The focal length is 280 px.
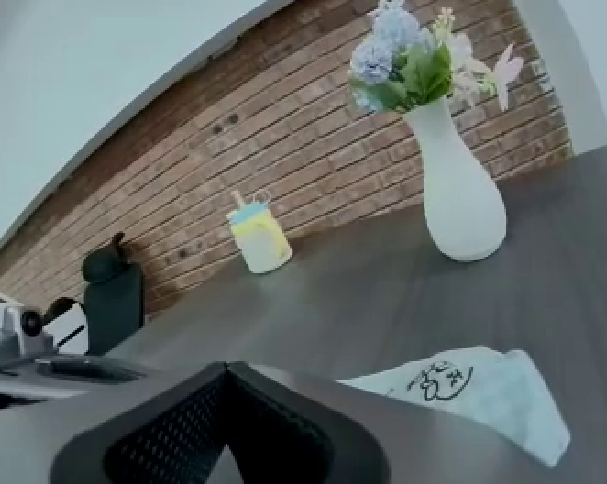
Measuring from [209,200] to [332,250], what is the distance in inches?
22.52

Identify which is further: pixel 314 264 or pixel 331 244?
pixel 331 244

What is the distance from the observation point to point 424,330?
28.8 centimetres

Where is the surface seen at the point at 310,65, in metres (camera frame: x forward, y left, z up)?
(0.809, -0.047, 0.566)

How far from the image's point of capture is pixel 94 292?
39.25 inches

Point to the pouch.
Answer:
(477, 389)

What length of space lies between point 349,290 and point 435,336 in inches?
6.83

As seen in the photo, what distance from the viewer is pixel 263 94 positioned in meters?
0.849

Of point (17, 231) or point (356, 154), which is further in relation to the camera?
point (17, 231)

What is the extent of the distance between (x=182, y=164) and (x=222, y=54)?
43.0 cm

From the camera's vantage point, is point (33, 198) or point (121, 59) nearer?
point (121, 59)

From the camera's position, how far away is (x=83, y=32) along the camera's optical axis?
65.3 centimetres

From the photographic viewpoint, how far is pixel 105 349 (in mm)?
894

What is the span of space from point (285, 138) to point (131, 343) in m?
0.774

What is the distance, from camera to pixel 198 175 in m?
0.953

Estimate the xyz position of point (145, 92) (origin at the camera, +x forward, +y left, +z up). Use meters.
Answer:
(0.755, 0.513, 0.514)

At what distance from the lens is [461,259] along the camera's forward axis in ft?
1.184

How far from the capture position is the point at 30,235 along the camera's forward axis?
1132mm
